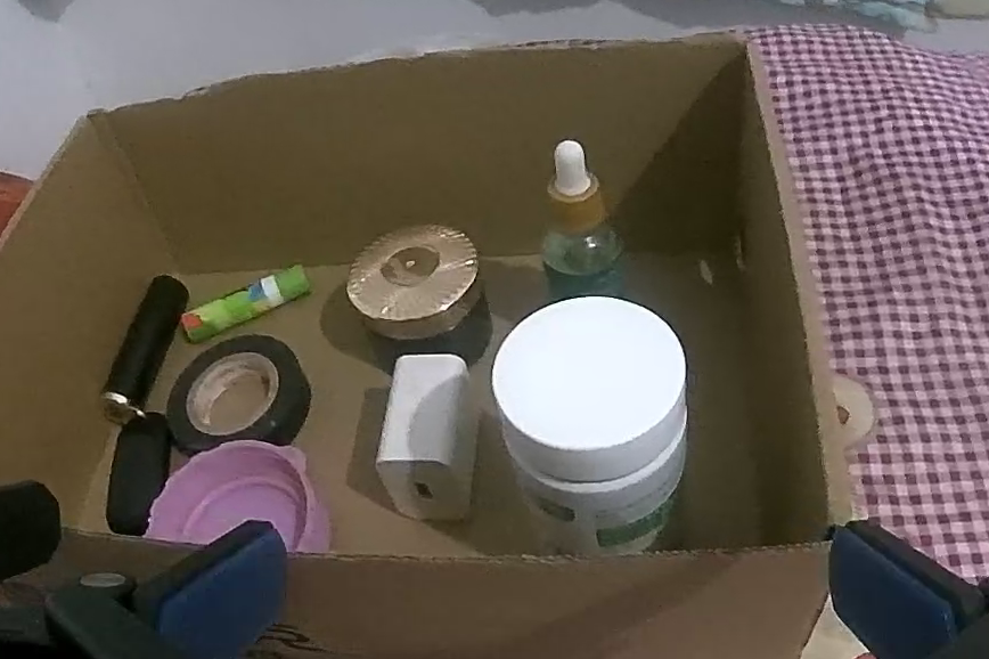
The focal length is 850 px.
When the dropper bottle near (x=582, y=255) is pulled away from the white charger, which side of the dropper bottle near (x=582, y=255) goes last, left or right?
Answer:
Left.
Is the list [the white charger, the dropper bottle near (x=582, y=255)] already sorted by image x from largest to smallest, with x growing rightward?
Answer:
No.
